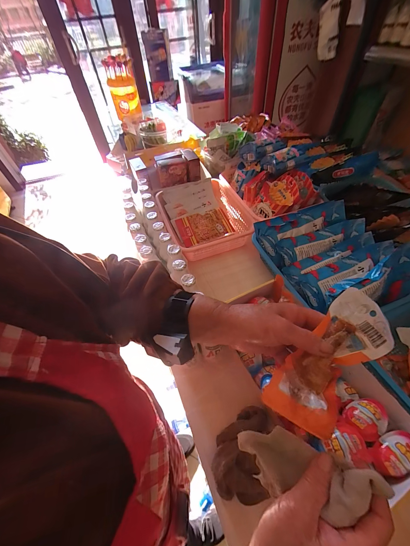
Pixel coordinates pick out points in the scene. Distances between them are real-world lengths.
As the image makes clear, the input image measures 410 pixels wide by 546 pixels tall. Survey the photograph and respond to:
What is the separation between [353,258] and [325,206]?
16.8 centimetres

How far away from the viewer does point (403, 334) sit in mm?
470

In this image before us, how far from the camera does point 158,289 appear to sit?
0.313 meters

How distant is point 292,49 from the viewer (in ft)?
4.825

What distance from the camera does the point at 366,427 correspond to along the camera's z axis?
1.120ft

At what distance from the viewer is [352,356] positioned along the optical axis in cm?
26.5

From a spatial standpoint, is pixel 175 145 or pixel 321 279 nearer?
pixel 321 279

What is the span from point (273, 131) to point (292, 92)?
96.6cm

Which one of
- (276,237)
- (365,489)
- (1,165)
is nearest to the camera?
(365,489)

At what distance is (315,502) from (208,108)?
2.792m

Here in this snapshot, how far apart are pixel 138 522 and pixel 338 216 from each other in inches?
27.57

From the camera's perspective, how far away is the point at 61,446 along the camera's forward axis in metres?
0.163

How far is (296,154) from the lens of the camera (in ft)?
2.322

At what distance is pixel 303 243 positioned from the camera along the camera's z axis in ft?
1.876

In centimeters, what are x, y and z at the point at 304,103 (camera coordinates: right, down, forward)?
(75.8, -128.5, 172.1)

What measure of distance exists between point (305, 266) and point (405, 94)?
4.783ft

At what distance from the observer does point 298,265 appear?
553mm

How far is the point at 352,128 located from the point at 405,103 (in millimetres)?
311

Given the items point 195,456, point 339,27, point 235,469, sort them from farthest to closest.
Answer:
point 339,27 > point 195,456 > point 235,469

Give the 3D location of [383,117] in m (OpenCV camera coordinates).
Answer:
(1.056, -0.925, 1.344)

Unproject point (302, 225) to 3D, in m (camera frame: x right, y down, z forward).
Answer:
(0.257, -0.125, 0.595)

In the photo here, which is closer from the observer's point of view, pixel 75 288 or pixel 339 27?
pixel 75 288
